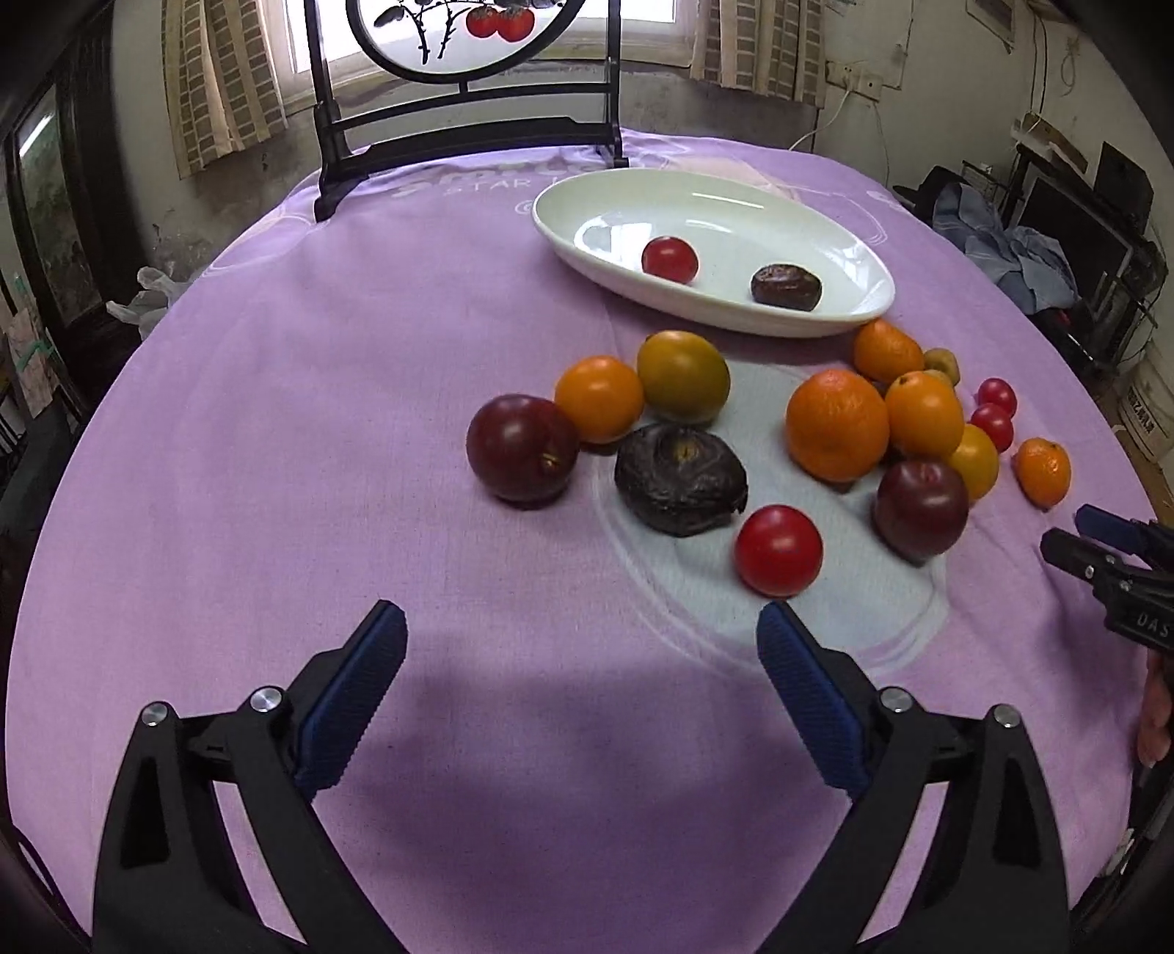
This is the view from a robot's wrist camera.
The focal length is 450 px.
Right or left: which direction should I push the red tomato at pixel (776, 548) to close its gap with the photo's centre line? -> left
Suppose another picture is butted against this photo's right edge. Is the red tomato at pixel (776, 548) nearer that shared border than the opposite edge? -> yes
